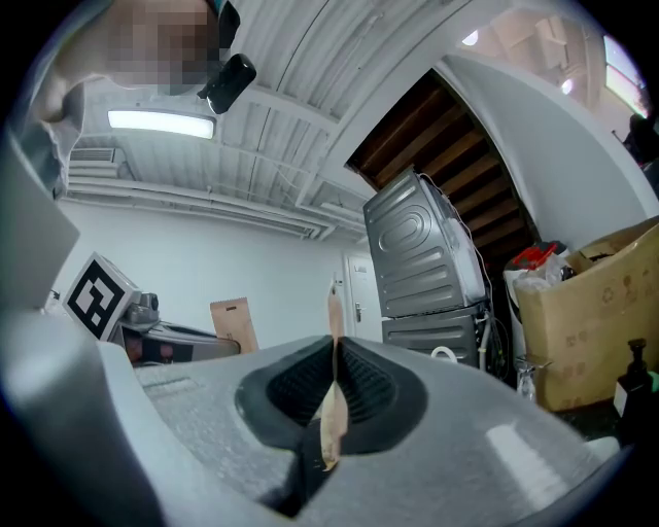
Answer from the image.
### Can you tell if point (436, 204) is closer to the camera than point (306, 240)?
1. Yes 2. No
1.

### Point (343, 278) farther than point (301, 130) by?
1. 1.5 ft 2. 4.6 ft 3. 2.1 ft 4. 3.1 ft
2.

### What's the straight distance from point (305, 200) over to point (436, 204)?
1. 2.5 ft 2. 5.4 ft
2.

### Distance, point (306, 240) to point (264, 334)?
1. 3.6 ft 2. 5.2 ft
2.

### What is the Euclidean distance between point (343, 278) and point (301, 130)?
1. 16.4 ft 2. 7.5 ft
2.

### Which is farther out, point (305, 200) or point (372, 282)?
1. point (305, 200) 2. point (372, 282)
2.

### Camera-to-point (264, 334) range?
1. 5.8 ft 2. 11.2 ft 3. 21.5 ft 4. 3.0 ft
1.

